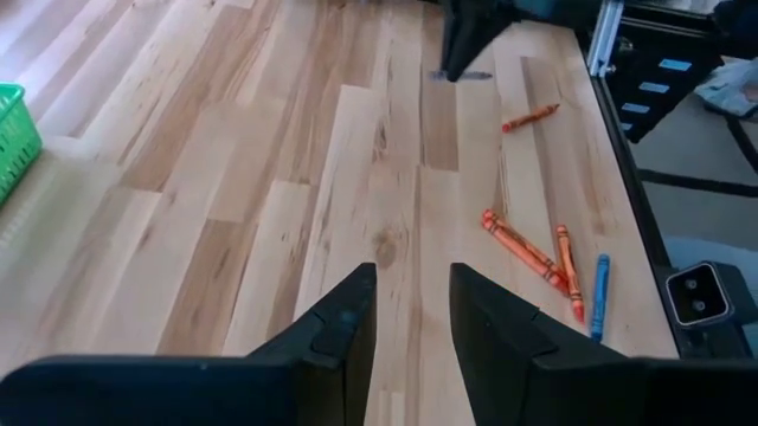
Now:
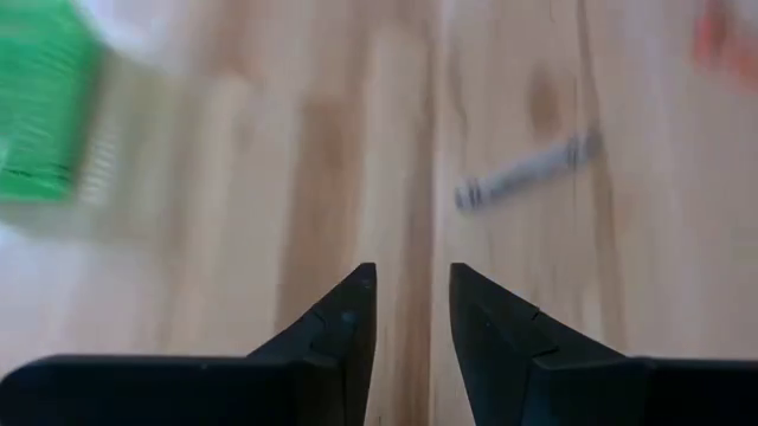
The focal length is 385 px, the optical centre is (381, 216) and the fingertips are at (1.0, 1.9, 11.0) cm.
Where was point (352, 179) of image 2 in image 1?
[232, 284]
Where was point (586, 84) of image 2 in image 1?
[415, 245]
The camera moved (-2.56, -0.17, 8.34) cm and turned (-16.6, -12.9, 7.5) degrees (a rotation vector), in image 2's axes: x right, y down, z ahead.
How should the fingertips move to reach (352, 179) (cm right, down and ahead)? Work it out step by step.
Match in image 1: (232, 284)
Lens distortion: small
With the camera's turn undone = (232, 284) rotated by (16.6, 12.9, -7.5) degrees = (329, 183)
Disparity in x = 329 - 352 = -23 px
Pixels from centre = 329 - 381 = -52 px
Depth = (focal length * move right - pixels from centre * move ahead) / disparity = (385 * (-2.56) - (-52) * 8.34) / (-23) = (-985.6 - (-433.68)) / (-23) = -551.92 / (-23) = 24.0 cm
Right of the camera = (x - centre x) * depth / focal length = (352 - 381) * 24.0 / 385 = -1.8 cm
Down from the camera = (y - centre y) * depth / focal length = (179 - 216) * 24.0 / 385 = -2.3 cm
Offset = (right, down, depth) - fingertips = (-1.8, -2.3, 24.0) - (1.0, 1.9, 11.0) = (-2.8, -4.2, 13.0) cm
Would the fingertips close on that exact spot? no
